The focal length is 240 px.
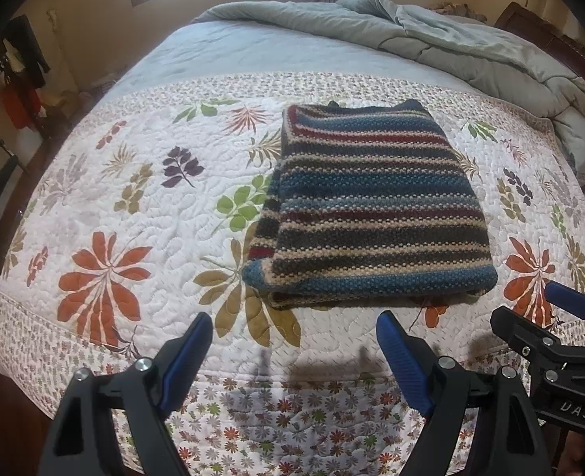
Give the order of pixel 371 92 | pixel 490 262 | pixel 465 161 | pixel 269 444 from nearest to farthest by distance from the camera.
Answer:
pixel 269 444, pixel 490 262, pixel 465 161, pixel 371 92

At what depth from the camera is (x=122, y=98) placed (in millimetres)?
491

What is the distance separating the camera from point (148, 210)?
27.7 centimetres

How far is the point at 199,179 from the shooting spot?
1.003ft

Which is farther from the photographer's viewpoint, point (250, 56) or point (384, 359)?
point (250, 56)

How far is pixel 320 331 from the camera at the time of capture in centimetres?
21.4

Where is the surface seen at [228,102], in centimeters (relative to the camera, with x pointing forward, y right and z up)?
(41.7, -12.8, 27.2)

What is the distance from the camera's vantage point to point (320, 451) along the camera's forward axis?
0.16m

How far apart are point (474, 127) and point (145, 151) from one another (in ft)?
2.18

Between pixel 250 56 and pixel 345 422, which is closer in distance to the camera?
pixel 345 422

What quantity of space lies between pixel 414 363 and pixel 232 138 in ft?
1.22

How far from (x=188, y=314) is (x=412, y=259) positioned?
0.22 meters

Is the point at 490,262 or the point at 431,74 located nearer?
the point at 490,262

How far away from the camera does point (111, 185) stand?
0.997ft

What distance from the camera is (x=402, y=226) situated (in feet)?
0.65

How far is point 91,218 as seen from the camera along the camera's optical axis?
27.2cm

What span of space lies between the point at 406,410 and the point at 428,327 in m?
0.09

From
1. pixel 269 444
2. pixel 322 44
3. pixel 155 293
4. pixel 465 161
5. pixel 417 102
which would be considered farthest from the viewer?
pixel 322 44

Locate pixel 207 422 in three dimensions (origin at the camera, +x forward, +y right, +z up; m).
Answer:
(0.170, -0.081, -0.173)

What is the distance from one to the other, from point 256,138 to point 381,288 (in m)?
0.28

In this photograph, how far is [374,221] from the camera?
0.667ft

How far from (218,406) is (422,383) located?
19.3cm

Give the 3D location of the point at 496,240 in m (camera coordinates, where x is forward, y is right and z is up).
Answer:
(0.250, 0.286, -0.001)
